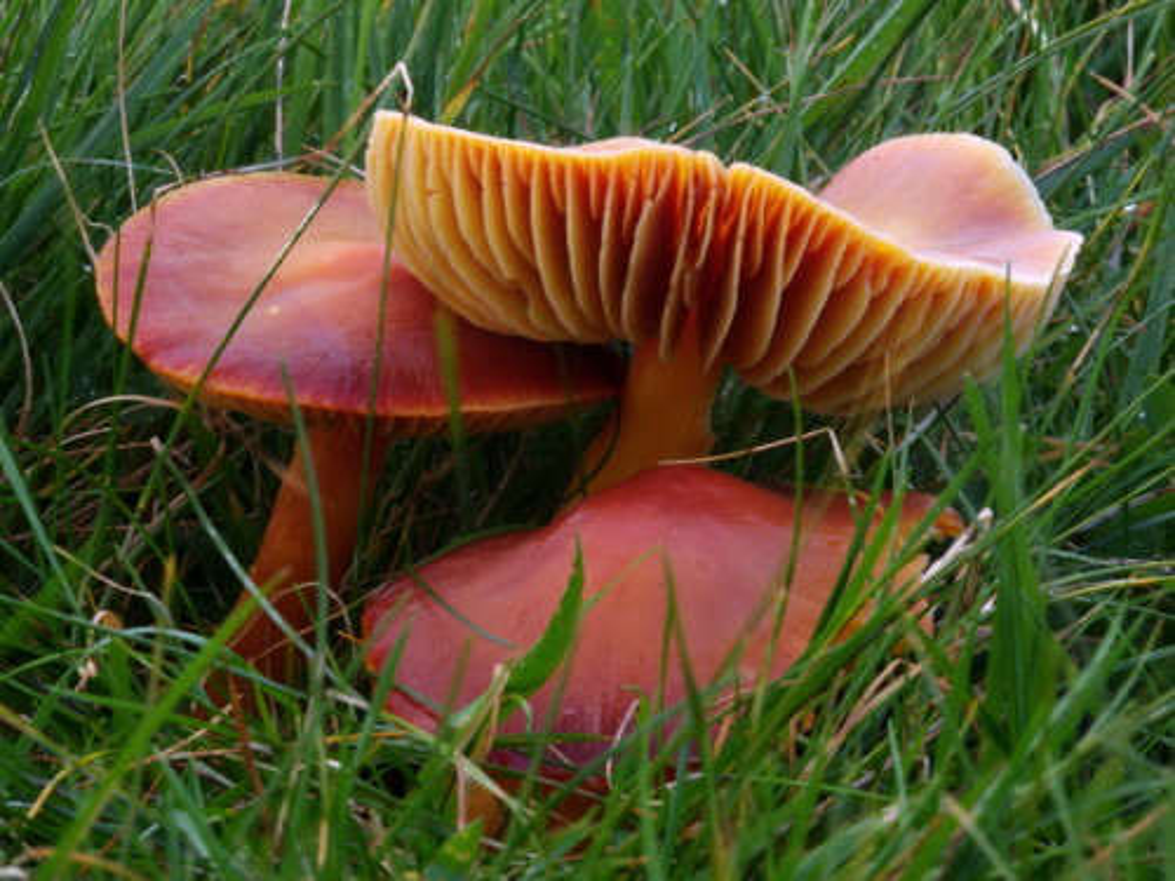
Question: Edge to edge, how wide is the thick fleshy stem at (x=297, y=541)? (in m) No need to be exact.
Answer: It measures about 0.01 m.

Question: Quick one: depth of the red mushroom cap at (x=623, y=600)? (in m) No need to be exact.
Answer: Somewhere near 0.27 m.

Question: Quick one: depth of the red waxcap mushroom at (x=727, y=268)? (in m) No need to be exact.
Answer: Looks like 0.28 m.

Question: I'm curious how long the red mushroom cap at (x=623, y=600) is. (in m) No need to be exact.
Answer: It measures roughly 0.07 m.

